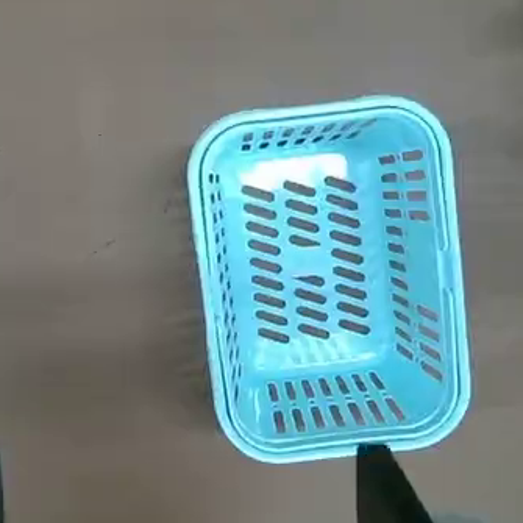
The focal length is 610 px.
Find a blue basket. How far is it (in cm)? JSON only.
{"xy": [325, 300], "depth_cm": 61.2}
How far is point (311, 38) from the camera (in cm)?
60.0
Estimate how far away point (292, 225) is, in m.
0.607
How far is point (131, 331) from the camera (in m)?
0.623
